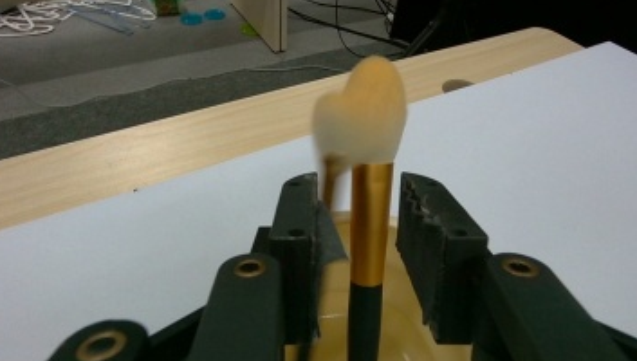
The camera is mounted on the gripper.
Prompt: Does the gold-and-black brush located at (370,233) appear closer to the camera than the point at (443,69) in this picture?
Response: yes

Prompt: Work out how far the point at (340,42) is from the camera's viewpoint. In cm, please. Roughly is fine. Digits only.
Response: 178

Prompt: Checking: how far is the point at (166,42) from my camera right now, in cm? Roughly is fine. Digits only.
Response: 172

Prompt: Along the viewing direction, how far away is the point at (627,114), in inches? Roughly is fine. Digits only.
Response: 15

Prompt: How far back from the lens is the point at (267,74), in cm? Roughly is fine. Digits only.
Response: 159

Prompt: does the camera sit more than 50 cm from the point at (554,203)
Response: no

